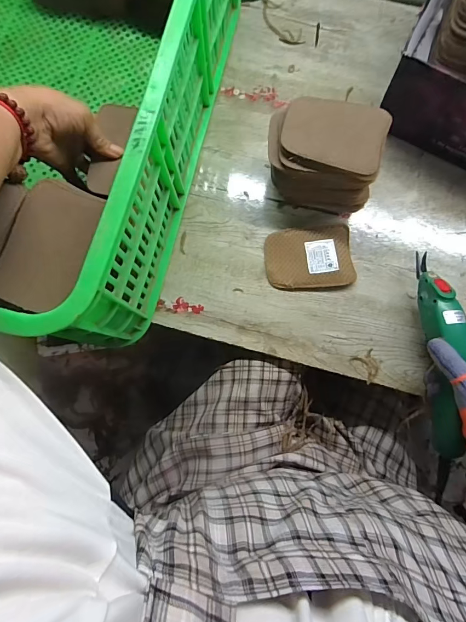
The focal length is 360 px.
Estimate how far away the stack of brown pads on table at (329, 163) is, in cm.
46.6
